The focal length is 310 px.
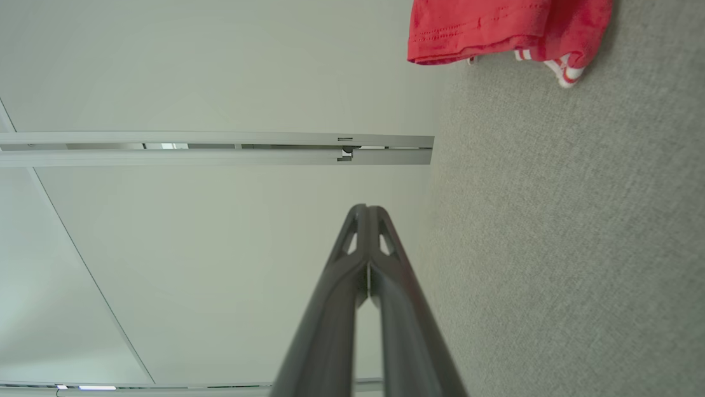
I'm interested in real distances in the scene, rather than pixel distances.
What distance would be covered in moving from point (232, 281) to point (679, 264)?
0.711 m

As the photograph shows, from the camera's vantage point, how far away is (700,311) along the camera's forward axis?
0.106 meters

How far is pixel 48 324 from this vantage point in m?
0.739

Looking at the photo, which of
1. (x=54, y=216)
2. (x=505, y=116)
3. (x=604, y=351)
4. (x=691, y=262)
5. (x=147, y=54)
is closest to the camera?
(x=691, y=262)

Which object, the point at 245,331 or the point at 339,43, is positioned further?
the point at 245,331

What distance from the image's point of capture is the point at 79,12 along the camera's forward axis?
0.451 metres

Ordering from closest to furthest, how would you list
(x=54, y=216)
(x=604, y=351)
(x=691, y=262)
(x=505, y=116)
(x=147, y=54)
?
(x=691, y=262) < (x=604, y=351) < (x=505, y=116) < (x=147, y=54) < (x=54, y=216)

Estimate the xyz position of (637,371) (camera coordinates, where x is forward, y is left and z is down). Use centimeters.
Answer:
(13.1, -12.5, 7.6)

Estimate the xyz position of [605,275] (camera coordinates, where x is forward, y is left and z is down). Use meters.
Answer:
(0.145, -0.120, 0.037)

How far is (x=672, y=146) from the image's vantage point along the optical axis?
11.3 centimetres

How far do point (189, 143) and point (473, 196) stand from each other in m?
0.475

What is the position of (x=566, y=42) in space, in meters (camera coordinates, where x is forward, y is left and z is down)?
(0.143, -0.102, -0.074)

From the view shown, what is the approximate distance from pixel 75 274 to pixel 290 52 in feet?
2.216

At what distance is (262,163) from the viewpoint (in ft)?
1.878

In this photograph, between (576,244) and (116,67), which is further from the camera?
(116,67)

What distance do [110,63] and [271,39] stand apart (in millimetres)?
259

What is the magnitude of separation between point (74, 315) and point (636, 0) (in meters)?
1.051

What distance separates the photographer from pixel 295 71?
19.31 inches

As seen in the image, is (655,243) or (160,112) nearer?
(655,243)

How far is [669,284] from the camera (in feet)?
0.382

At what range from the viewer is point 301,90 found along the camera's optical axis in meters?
0.504

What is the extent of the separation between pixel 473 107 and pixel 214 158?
444mm

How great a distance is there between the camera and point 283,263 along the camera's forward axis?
68.7 cm
